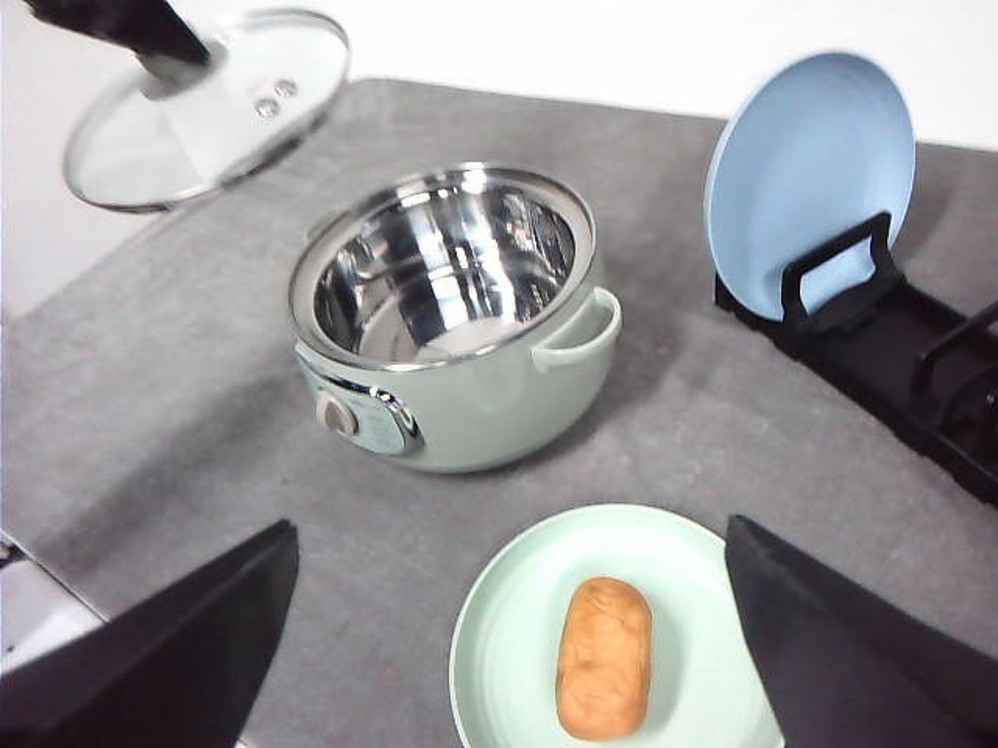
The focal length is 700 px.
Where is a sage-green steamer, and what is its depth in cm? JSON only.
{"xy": [468, 382], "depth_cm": 46.2}
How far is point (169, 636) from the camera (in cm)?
8.4
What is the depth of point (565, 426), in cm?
53.0
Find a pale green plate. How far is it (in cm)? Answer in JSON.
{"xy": [507, 647], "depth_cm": 44.7}
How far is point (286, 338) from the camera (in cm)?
71.4
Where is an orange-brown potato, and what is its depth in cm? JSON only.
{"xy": [602, 658], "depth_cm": 38.6}
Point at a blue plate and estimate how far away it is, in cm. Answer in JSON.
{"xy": [813, 155], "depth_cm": 55.7}
